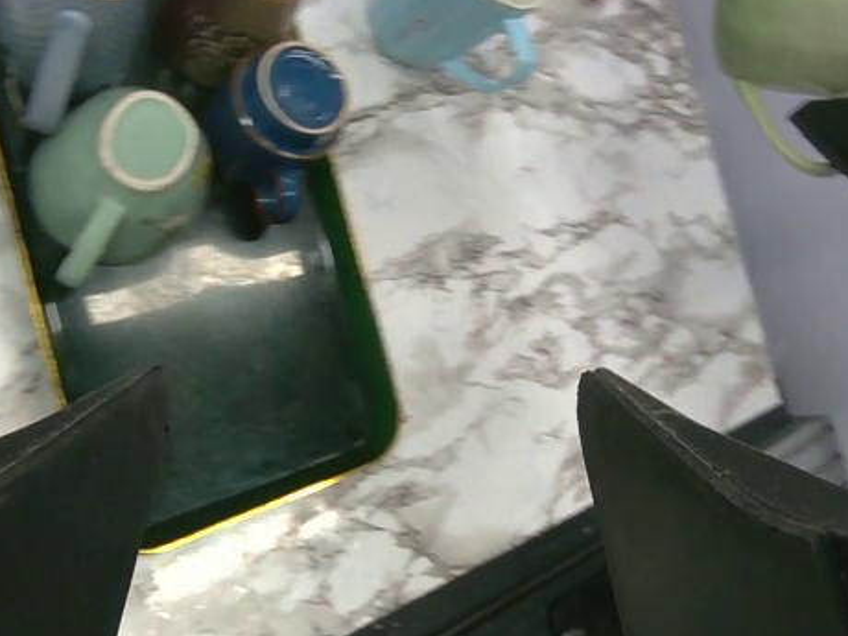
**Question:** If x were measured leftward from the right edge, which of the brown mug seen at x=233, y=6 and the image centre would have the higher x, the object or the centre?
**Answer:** The object.

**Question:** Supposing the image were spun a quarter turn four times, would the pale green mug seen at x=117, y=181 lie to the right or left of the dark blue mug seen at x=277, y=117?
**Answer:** Left.

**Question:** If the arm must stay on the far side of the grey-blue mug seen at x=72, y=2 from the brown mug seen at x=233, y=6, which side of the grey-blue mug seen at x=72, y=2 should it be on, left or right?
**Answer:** Left.

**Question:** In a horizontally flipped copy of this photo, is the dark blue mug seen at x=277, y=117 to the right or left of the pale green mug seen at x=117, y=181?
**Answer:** Left.

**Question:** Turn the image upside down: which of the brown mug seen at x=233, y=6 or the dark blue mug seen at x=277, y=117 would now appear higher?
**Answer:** The dark blue mug.

